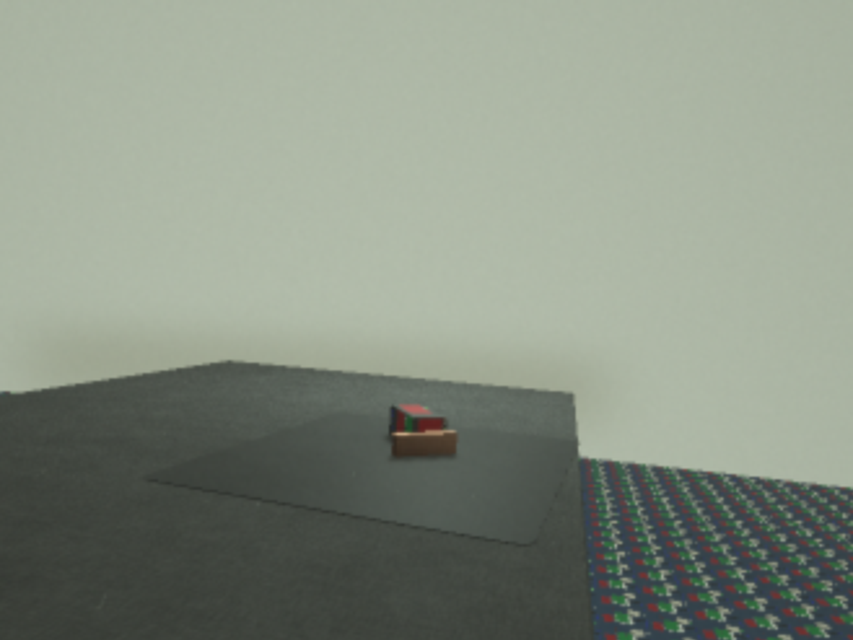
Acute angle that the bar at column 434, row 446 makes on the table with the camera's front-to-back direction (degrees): 58
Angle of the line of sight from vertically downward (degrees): 88
